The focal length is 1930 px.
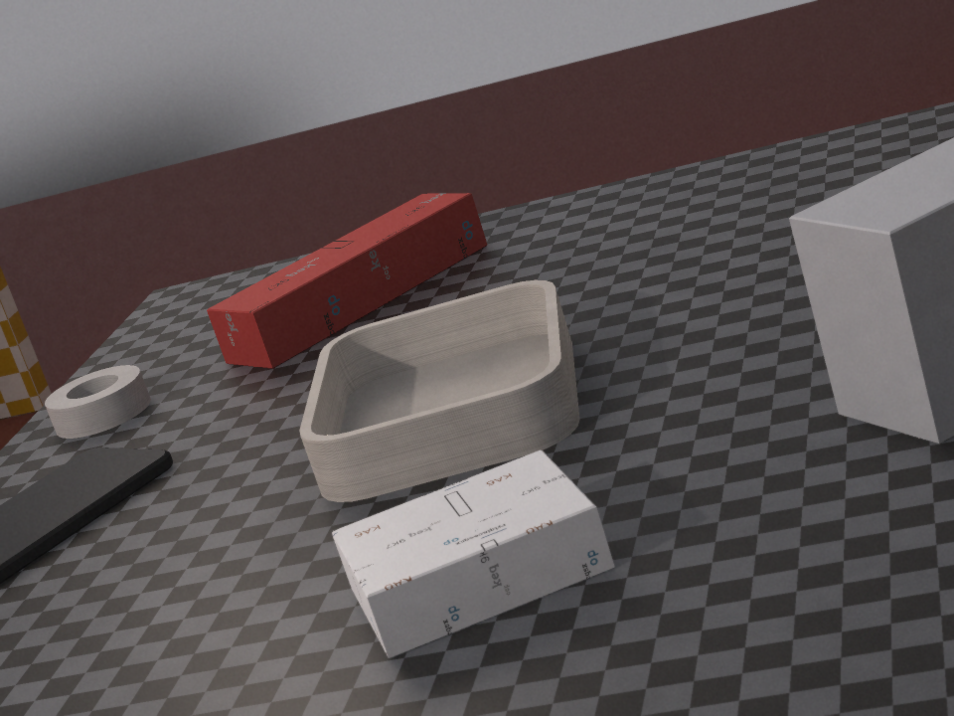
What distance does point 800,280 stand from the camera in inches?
39.22

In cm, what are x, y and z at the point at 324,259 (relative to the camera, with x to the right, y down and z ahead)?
(-9.3, -6.0, 117.1)

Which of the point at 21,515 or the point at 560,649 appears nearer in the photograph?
the point at 560,649

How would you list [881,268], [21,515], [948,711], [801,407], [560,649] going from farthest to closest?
[21,515]
[801,407]
[881,268]
[560,649]
[948,711]

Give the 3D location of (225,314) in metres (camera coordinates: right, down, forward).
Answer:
(-0.148, -0.025, 1.132)

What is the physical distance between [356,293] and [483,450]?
11.53 inches

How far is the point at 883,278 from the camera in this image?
2.483ft

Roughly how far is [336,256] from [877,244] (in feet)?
1.588

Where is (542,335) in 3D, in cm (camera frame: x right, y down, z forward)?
(3.5, -1.2, 102.7)

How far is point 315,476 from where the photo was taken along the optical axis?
0.912m

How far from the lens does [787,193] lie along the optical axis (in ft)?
3.748

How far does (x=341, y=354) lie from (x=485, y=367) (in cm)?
7.9

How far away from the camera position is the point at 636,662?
68.2 cm

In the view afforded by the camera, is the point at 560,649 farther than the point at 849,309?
No

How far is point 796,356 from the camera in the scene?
2.961 feet

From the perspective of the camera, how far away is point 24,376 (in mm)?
3951

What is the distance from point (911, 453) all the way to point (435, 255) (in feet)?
1.583

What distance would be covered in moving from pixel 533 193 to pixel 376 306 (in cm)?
327.9

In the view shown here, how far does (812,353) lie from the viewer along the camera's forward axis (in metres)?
0.900

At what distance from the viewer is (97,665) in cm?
81.4

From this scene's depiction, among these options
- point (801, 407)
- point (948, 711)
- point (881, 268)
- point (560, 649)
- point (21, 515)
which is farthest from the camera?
point (21, 515)

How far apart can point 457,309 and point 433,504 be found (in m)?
0.250

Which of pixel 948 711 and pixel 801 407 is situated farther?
pixel 801 407
